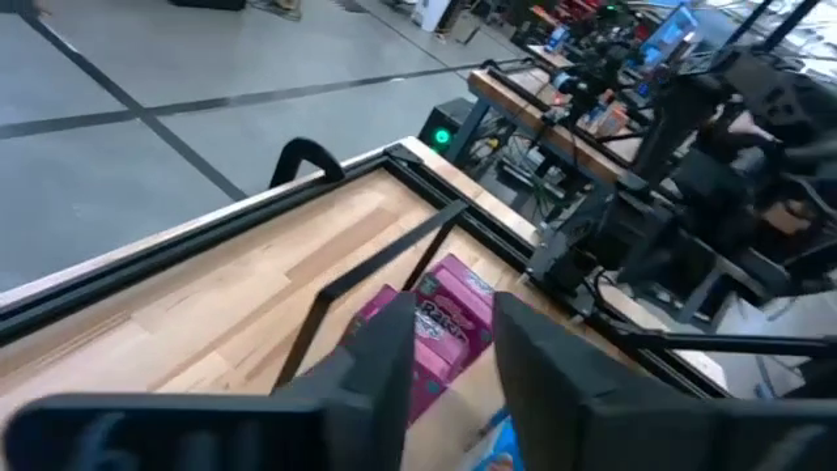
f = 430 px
Query: Relative to the gripper, is the black frame rail at [39, 309] positioned on the left or the right in this image?
Result: Left.
Query: The black frame rail at [39, 309] is the destination. Which way should the pink box at [454, 295] be pushed: left or right?
Result: Left.
